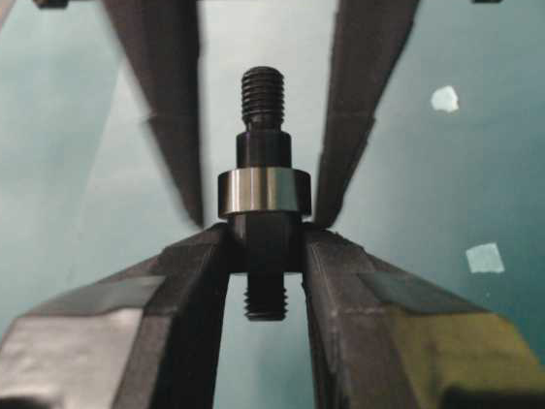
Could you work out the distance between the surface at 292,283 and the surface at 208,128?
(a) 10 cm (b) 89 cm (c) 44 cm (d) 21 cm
a
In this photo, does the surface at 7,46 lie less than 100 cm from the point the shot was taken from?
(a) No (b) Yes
b
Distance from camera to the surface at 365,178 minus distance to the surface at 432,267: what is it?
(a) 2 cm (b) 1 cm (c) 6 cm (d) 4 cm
d
